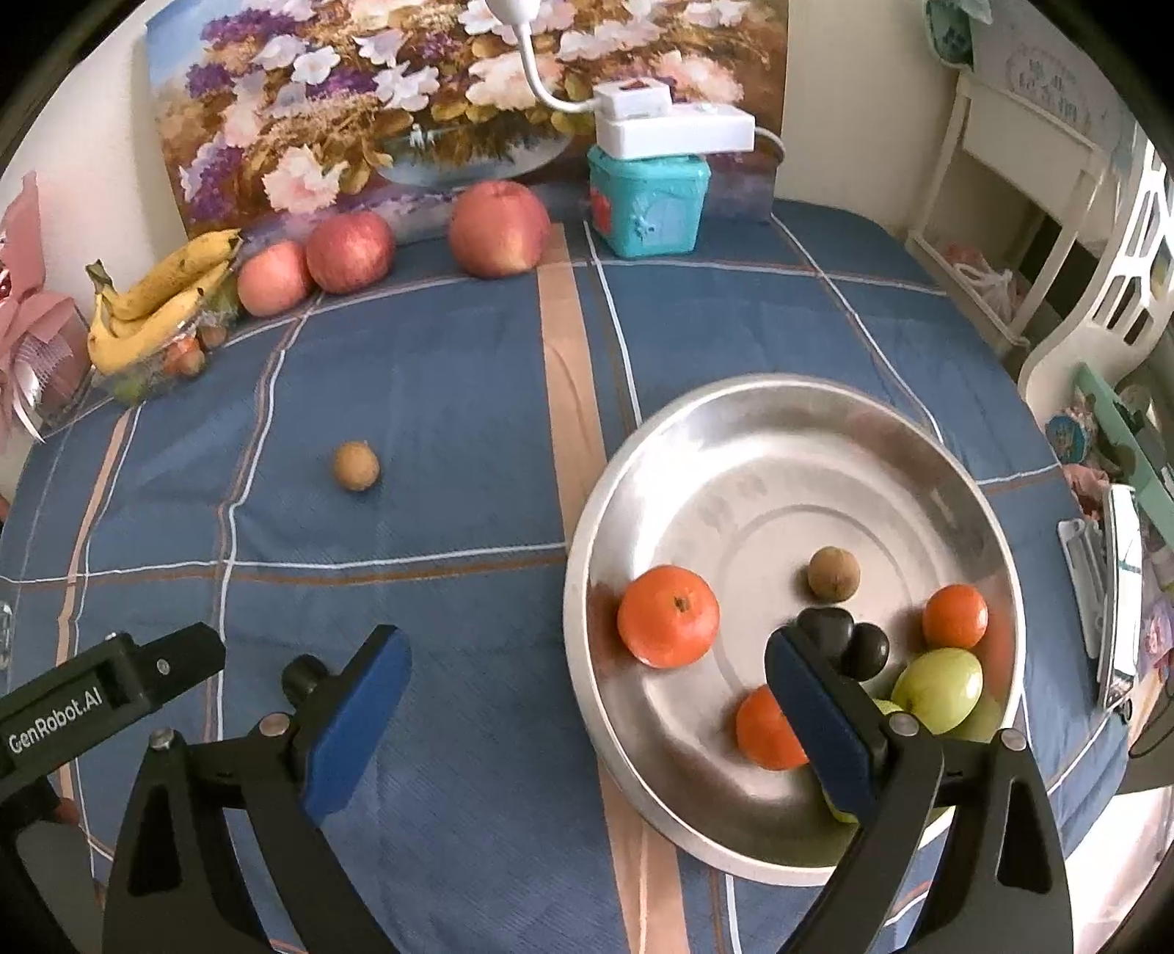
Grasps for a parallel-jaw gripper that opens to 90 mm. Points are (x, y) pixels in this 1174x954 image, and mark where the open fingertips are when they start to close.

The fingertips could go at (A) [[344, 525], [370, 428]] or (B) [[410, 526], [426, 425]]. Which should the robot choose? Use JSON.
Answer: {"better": "A", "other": "misses"}

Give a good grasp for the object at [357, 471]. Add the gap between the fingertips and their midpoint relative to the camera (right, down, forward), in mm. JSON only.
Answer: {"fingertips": [[329, 501], [392, 448]], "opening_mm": 46, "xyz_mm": [-122, -16, 224]}

